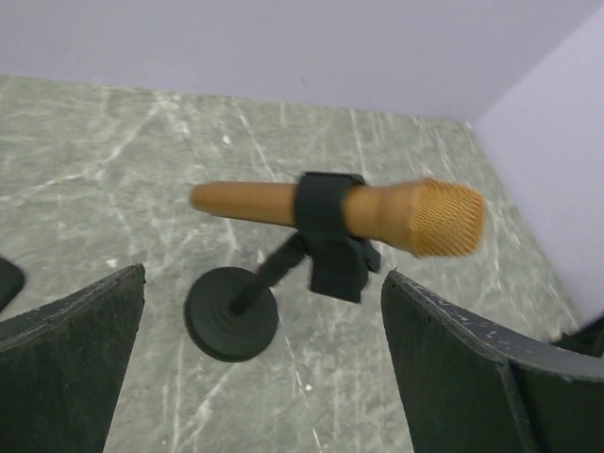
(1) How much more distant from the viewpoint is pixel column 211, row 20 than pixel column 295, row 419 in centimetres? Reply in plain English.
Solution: Along the optical axis, pixel column 211, row 20 is offset behind pixel column 295, row 419 by 8.8 cm.
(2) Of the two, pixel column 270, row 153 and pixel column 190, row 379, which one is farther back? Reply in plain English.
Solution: Comparing how far pixel column 270, row 153 and pixel column 190, row 379 are from the camera, the farther is pixel column 270, row 153.
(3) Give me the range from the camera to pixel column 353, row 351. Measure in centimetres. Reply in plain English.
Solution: The z-distance from the camera to pixel column 353, row 351 is 51.0 cm.
